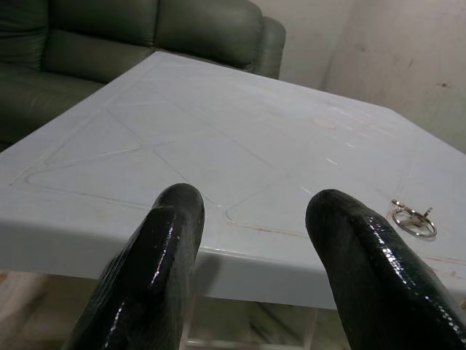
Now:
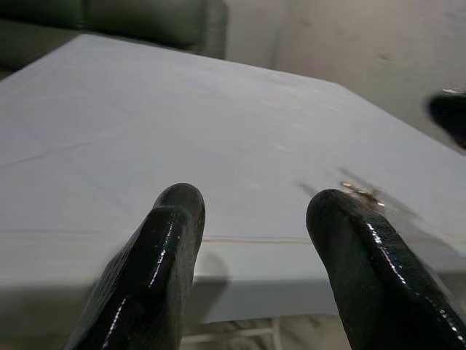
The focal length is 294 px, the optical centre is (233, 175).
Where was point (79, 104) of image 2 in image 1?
[160, 111]
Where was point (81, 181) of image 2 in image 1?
[168, 172]
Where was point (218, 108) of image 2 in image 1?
[276, 123]
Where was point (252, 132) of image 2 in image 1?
[307, 147]
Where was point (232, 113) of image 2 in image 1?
[288, 129]
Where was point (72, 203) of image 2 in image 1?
[163, 188]
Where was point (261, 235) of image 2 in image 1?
hidden
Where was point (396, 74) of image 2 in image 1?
[456, 103]
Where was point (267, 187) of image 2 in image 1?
hidden
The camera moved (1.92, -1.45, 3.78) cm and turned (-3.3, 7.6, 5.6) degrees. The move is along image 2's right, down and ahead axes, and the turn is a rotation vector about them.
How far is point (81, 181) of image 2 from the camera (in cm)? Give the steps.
Match in image 1: (168, 172)
Lens distortion: small
Without the rotation = (168, 172) rotated by (3.3, -7.6, -5.6) degrees = (125, 163)
Disparity in x = 125 - 81 = 44 px
Pixels from centre = 125 - 233 = -108 px
Depth = (focal length * move right - pixels from centre * move ahead) / disparity = (294 * 1.92 - (-108) * 3.78) / 44 = (564.48 - (-408.24)) / 44 = 972.72 / 44 = 22.1 cm
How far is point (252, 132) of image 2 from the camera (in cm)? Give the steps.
Match in image 1: (307, 147)
Lens distortion: small
Without the rotation = (307, 147) rotated by (3.3, -7.6, -5.6) degrees = (263, 126)
Disparity in x = 263 - 252 = 11 px
Pixels from centre = 263 - 233 = 30 px
Depth = (focal length * move right - pixels from centre * move ahead) / disparity = (294 * 1.92 - 30 * 3.78) / 11 = (564.48 - 113.4) / 11 = 451.08 / 11 = 41.0 cm
